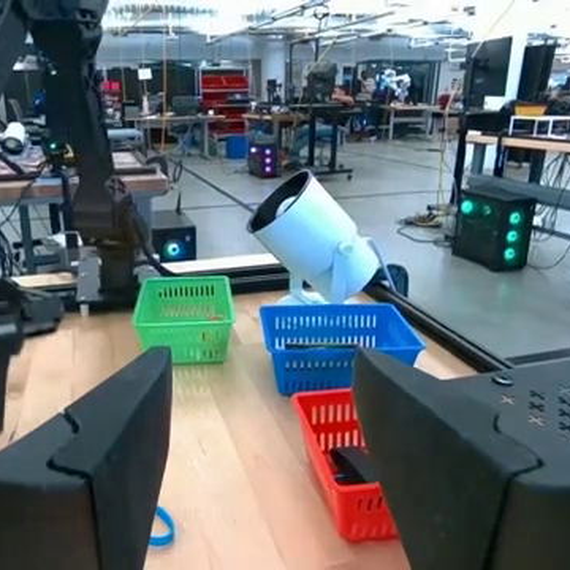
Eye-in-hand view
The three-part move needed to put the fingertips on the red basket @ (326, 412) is 75mm to the right, 192mm down and 261mm forward.
